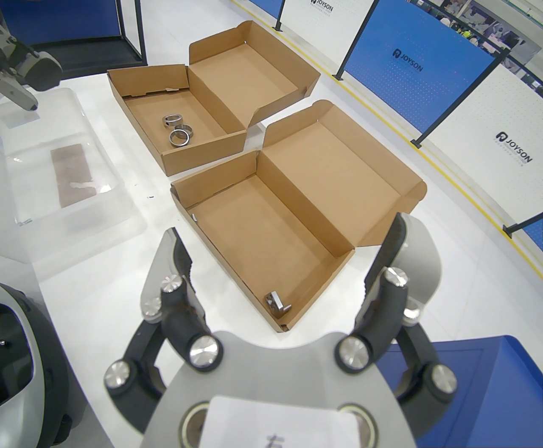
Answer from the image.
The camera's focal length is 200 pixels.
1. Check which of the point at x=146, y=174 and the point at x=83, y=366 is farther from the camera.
point at x=146, y=174
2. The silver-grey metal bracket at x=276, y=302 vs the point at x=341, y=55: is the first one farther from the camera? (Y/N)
N
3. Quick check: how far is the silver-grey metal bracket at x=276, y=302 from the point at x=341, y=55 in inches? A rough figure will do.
136
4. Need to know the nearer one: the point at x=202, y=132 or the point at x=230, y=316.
point at x=230, y=316
